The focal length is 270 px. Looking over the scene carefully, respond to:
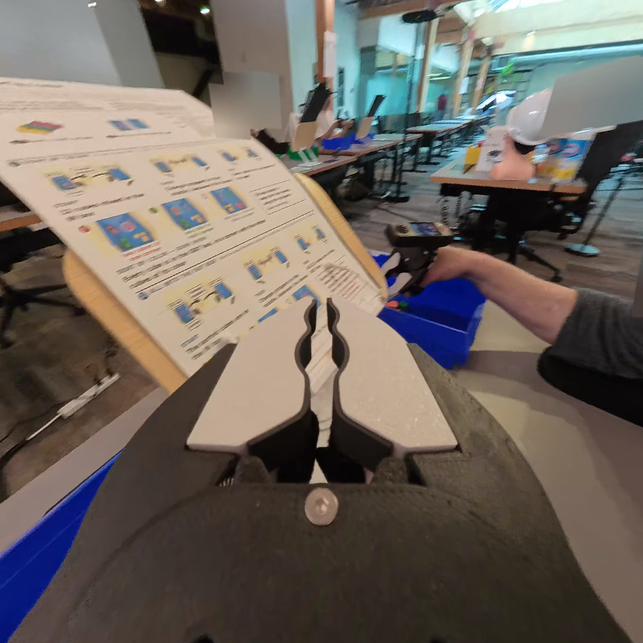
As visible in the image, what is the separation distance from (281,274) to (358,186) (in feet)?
14.042

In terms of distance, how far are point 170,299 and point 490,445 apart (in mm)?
242

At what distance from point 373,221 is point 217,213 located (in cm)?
340.1

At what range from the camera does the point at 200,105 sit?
390 millimetres

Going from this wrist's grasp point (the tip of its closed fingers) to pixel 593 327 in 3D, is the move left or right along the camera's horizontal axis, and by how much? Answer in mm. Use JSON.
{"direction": "right", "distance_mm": 423}

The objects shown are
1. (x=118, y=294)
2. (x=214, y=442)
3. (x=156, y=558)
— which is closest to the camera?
(x=156, y=558)

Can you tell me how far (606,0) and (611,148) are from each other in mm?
5654

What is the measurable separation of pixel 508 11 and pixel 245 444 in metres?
8.108

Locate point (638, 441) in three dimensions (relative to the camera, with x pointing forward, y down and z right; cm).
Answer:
(38.7, 17.2, 45.4)

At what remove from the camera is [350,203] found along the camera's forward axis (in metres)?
4.116

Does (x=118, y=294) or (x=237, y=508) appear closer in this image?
(x=237, y=508)

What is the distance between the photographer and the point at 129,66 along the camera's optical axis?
13.583 ft

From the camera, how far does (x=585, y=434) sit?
0.397 m

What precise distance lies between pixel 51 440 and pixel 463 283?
173.0 cm

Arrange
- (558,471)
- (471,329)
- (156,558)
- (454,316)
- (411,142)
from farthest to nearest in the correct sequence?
(411,142) > (454,316) > (471,329) > (558,471) > (156,558)

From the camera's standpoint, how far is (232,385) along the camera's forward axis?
78 mm

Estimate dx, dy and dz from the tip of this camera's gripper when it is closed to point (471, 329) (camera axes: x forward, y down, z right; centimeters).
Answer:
(33.4, 2.5, 26.4)

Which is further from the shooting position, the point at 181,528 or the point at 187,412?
the point at 187,412

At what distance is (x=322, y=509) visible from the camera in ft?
0.170

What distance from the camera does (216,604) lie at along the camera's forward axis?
39mm

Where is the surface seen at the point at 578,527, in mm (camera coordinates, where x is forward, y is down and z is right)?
(312, 238, 297)

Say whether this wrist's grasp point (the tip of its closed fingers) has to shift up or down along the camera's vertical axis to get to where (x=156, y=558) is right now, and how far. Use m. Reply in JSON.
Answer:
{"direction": "down", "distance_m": 0.048}

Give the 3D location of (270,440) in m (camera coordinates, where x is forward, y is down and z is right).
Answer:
(0.065, 0.029, -0.012)

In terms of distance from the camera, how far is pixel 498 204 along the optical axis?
1.590 metres

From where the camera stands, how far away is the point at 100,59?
3203 millimetres

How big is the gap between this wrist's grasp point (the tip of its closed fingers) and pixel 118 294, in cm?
17.1
